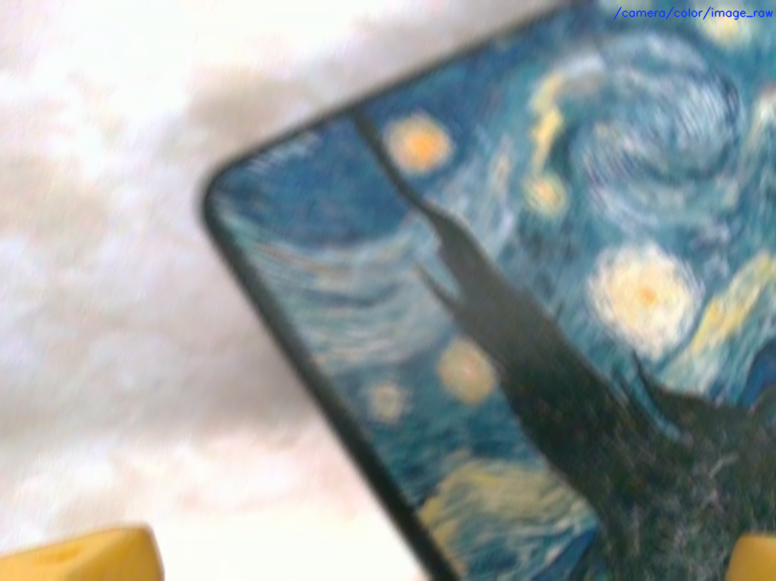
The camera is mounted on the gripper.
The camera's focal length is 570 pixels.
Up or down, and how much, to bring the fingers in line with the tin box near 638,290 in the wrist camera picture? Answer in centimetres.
2.0 cm up
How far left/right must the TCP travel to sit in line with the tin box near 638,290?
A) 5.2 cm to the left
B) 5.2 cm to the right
B
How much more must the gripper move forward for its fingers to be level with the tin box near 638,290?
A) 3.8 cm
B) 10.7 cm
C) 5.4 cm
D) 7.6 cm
D
